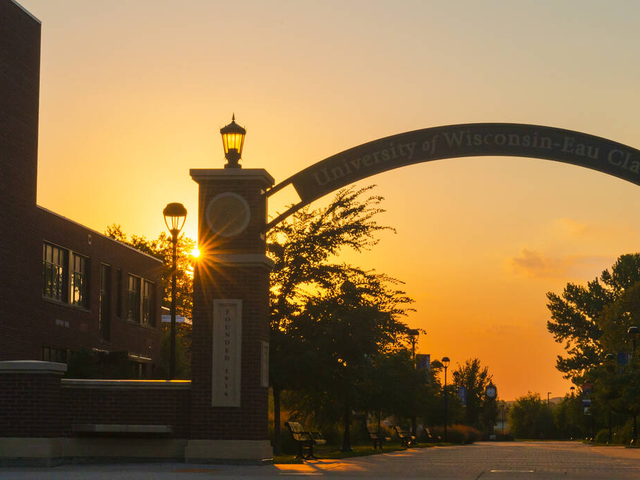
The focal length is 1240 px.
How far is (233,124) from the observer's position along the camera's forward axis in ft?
72.9

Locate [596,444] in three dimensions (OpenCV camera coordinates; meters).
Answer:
(14.43, 10.70, 64.89)

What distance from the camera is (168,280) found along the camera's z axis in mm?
44673

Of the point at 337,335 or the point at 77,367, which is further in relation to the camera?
the point at 77,367

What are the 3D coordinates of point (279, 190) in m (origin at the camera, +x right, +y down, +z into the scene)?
(-0.74, -0.90, 22.36)

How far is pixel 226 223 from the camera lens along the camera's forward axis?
858 inches

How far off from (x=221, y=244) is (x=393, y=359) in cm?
2494

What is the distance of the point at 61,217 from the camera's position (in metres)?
49.8

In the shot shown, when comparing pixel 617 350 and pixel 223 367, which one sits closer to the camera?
pixel 223 367

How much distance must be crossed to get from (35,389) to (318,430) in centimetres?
2729

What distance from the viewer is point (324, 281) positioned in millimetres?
32640

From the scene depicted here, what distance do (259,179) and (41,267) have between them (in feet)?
90.4

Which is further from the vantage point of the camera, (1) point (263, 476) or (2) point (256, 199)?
(2) point (256, 199)

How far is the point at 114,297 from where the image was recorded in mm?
56335

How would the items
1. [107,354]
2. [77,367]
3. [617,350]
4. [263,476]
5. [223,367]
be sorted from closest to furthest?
1. [263,476]
2. [223,367]
3. [77,367]
4. [107,354]
5. [617,350]

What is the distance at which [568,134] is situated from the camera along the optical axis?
2246 centimetres

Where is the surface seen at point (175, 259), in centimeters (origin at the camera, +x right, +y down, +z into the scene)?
(-298, 40, 2536)

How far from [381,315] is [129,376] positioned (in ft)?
39.5

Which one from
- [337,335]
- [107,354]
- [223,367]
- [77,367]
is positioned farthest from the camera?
[107,354]

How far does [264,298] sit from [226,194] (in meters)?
1.97

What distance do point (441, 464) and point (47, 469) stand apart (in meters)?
7.65

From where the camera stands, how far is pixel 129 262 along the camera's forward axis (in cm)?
5883

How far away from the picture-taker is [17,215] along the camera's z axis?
45.5 m
